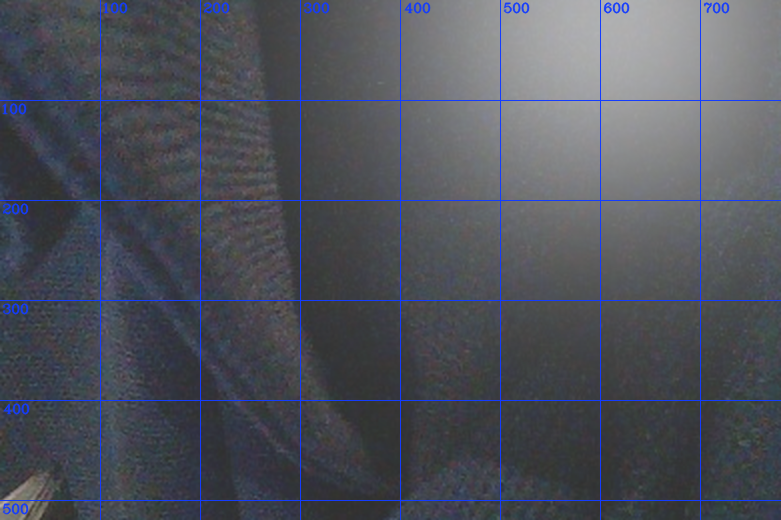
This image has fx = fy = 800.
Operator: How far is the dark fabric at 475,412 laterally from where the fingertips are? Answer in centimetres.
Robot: 0.8 right
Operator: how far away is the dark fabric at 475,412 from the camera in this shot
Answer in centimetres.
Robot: 7.8
